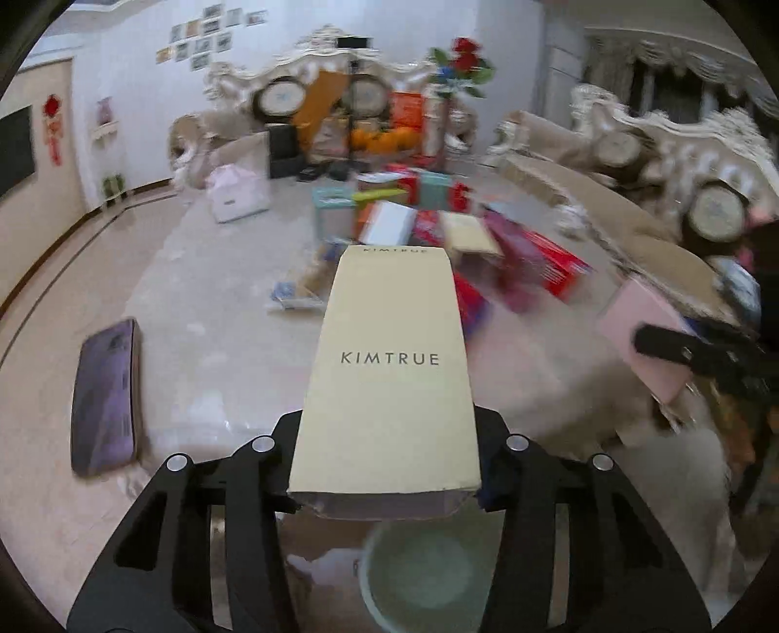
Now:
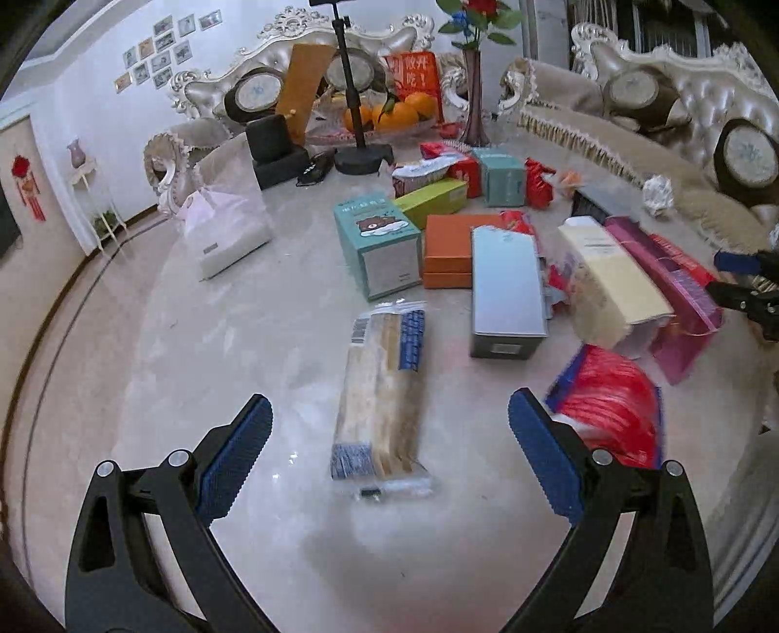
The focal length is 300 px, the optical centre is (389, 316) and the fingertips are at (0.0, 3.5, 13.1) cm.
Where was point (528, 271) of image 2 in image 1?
[400, 219]
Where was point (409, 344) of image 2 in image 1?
[331, 252]
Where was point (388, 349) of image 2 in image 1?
[320, 253]
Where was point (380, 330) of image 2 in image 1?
[319, 246]
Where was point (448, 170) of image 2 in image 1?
[397, 182]
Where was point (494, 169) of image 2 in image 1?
[426, 183]
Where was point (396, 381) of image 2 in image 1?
[318, 263]
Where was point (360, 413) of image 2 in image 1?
[295, 273]
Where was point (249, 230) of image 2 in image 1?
[258, 197]
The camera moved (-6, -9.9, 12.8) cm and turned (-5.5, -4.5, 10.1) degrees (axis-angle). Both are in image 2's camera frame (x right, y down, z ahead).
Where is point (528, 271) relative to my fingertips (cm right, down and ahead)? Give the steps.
Same point in image 1: (400, 219)
Lens distortion: too large to triangulate
Depth ≈ 15.1 cm
Right of the camera ≈ 7.7 cm
Down from the camera ≈ -2.4 cm
From the fingertips = (right, down, depth) − fingertips = (7.7, -2.4, 15.1) − (0.0, 3.5, 13.1) = (7.7, -5.9, 2.0) cm
Between the fingers? no
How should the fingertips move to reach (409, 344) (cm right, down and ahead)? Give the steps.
Same point in image 1: (331, 252)
Lens distortion: small
With the camera's turn undone = (331, 252) rotated by (5.5, 4.5, -10.1) degrees = (341, 232)
Shift in y = 232 − 344 = -112 px
Pixels from centre = 232 − 316 = -84 px
Depth = (focal length × move down − pixels from centre × move ahead) ÷ shift = (300 × (-9.9) − (-84) × 12.8) ÷ (-112) = (-2970 − (-1075.2)) ÷ (-112) = -1894.8 ÷ (-112) = 16.9 cm
Right of the camera = (x − centre x) × depth ÷ focal length = (409 − 389) × 16.9 ÷ 300 = 1.1 cm
Down from the camera = (y − centre y) × depth ÷ focal length = (344 − 316) × 16.9 ÷ 300 = 1.6 cm
From the fingertips = (right, down, depth) − fingertips = (1.1, 1.6, 16.9) − (0.0, 3.5, 13.1) = (1.1, -1.9, 3.8) cm
Between the fingers? no
